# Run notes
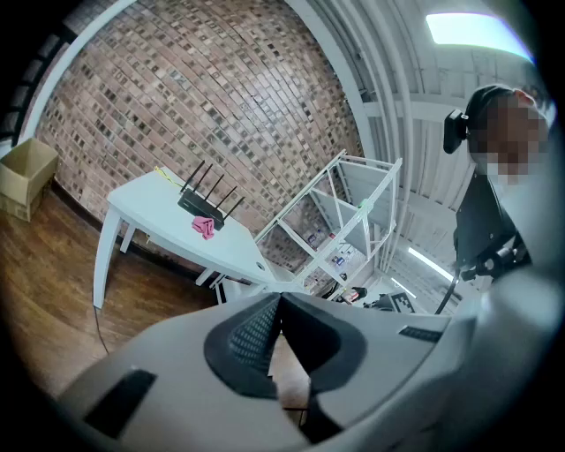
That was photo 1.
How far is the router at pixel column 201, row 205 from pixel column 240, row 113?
Roughly 0.70 m

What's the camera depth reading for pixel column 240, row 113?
Roughly 0.74 m

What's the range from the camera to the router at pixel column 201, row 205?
Roughly 0.61 m

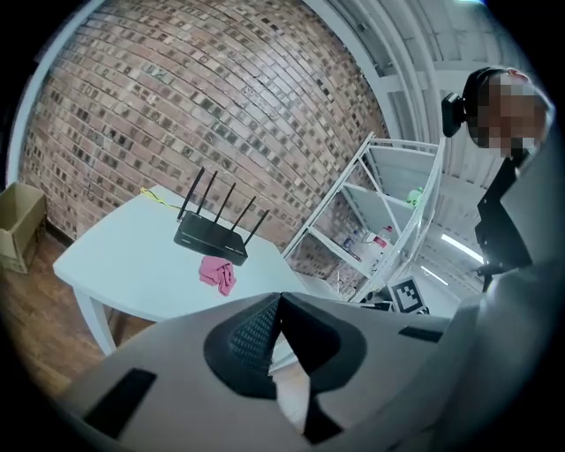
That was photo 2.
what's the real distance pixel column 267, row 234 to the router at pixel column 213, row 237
Roughly 0.54 m

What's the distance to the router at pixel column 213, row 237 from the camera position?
Roughly 0.42 m

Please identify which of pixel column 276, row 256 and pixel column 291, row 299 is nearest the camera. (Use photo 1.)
Pixel column 291, row 299

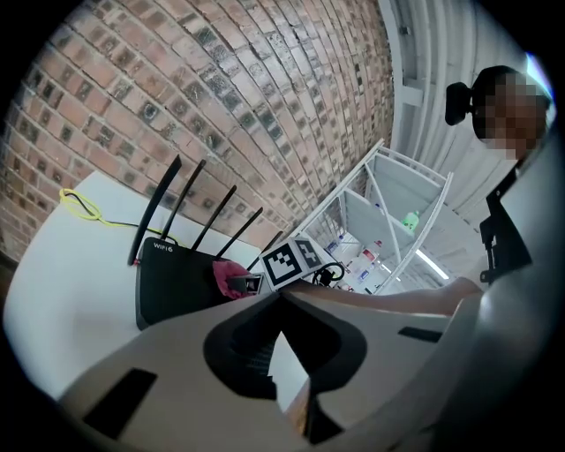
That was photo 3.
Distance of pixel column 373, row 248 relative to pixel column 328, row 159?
Roughly 0.68 m

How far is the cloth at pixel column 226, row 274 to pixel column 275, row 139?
Roughly 0.49 m

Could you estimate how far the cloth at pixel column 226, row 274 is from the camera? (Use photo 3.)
Roughly 0.28 m

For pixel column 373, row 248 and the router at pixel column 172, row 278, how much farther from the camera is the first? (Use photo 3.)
Roughly 0.66 m

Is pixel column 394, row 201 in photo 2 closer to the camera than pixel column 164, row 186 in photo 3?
No

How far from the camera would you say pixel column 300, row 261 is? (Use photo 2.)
Roughly 1.24 m

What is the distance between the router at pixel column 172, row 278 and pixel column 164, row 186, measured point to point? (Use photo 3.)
Roughly 0.16 m

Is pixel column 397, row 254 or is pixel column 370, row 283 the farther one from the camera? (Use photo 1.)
Pixel column 370, row 283

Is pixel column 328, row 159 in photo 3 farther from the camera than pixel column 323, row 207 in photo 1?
No

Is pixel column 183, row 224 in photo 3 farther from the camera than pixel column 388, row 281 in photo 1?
No

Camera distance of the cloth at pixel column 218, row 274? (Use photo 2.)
Roughly 0.31 m

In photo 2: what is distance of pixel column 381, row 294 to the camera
Roughly 0.19 m

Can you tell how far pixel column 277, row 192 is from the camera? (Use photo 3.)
Roughly 0.64 m

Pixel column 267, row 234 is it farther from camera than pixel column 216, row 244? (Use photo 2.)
Yes

